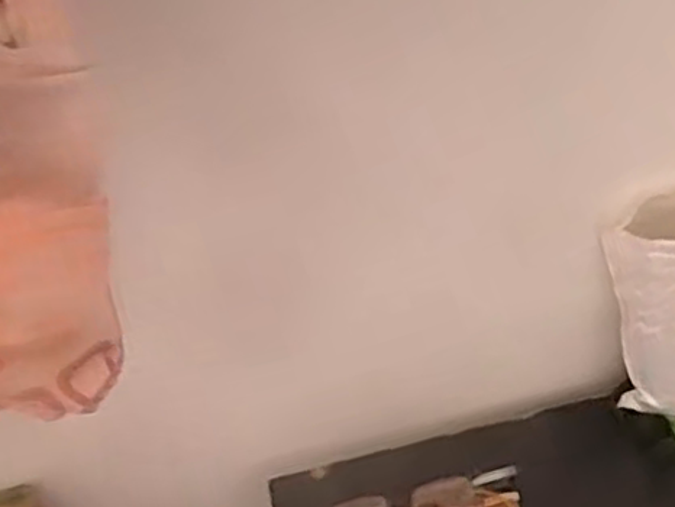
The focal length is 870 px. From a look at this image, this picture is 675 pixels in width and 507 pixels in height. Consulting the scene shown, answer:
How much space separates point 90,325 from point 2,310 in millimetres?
51

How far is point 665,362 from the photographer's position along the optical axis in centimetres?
70.3

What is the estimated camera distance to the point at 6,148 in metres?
0.373

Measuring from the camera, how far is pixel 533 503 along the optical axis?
0.732m

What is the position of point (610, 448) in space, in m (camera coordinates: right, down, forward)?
(0.242, 0.173, 0.754)

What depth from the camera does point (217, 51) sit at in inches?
22.80

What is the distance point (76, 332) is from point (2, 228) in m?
0.069

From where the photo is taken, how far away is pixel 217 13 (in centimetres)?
55.2

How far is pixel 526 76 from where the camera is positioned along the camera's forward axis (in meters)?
0.626

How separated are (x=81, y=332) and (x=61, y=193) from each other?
0.069 metres

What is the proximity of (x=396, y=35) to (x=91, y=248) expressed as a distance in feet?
0.888

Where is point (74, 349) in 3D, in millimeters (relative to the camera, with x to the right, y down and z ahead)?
(-124, 46, 429)

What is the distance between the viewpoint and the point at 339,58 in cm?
60.1

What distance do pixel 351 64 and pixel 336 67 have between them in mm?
10

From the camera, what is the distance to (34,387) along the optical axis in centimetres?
43.6

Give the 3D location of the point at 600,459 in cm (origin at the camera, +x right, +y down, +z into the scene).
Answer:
(23.2, 18.2, 75.0)

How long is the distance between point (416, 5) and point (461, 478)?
1.294ft

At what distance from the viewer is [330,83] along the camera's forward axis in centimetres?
61.9

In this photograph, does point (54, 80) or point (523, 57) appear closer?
point (54, 80)
